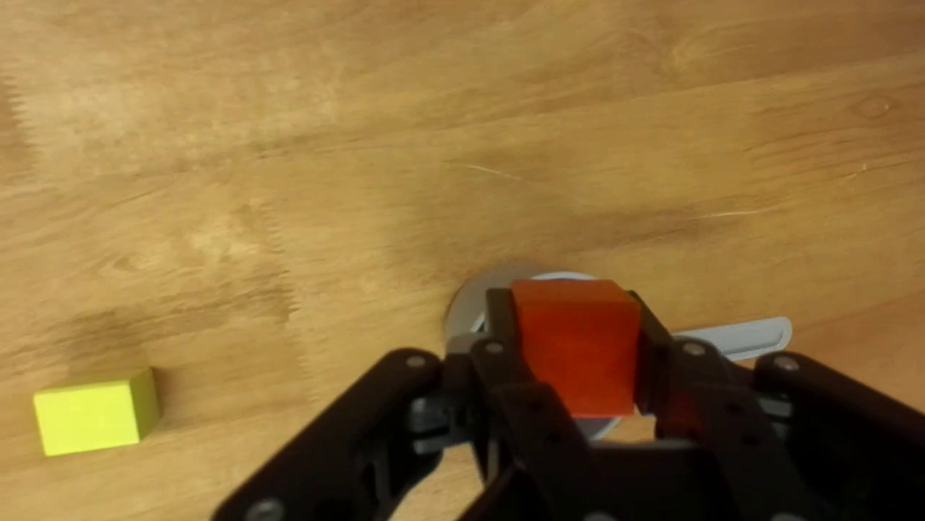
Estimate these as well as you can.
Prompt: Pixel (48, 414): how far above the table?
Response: It's 29 mm up.

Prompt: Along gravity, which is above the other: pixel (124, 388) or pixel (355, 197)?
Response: It's pixel (124, 388).

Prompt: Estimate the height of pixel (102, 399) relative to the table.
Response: It's 29 mm up.

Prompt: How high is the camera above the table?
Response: The camera is at 256 mm.

